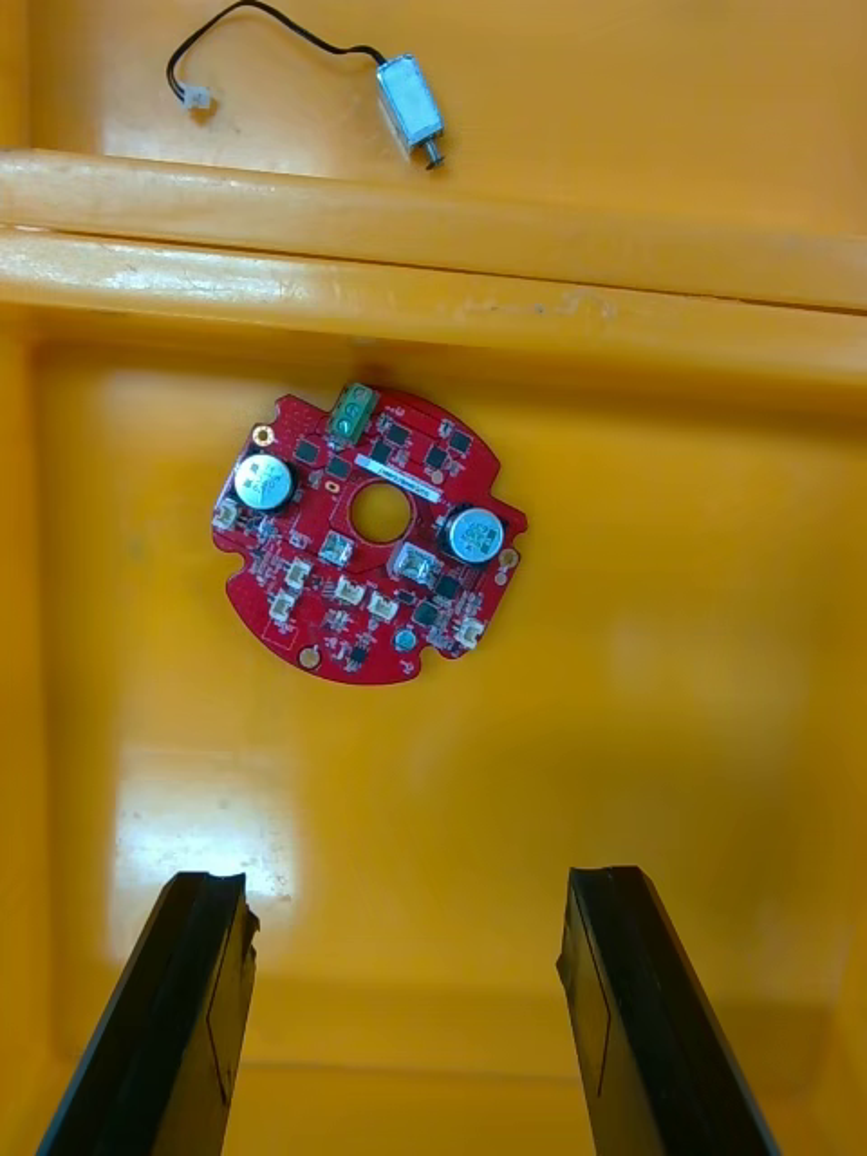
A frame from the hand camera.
Determine which object is narrower in real life: the circuit board at pixel (306, 575) or the silver component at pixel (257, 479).
the silver component
In camera-relative terms, what left/right, up/down and forward/back movement carries the silver component at pixel (257, 479) to the position of the circuit board at pixel (306, 575)? Measure in cm. Round it.
1 centimetre right, 3 centimetres down, 2 centimetres forward
